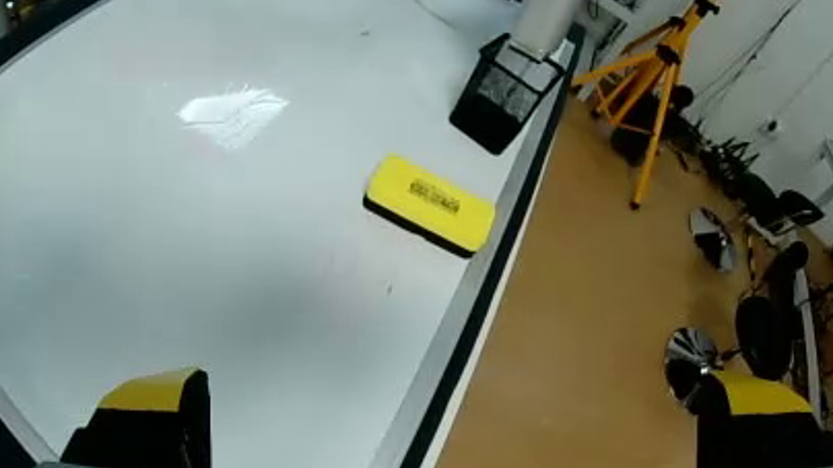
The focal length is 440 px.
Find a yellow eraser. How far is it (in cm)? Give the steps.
Pixel: (417, 201)
Edges: (372, 177), (488, 236)
Size in the image = √((488 − 372)² + (236 − 177)²) = 130 px
Actual size ≈ 11.1 cm
Depth = focal length × actual size ÷ size in the image = 440 × 11.1 ÷ 130 = 37.6 cm
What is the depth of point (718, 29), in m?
2.06
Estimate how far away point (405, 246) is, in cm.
36.6
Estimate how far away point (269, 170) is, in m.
0.36
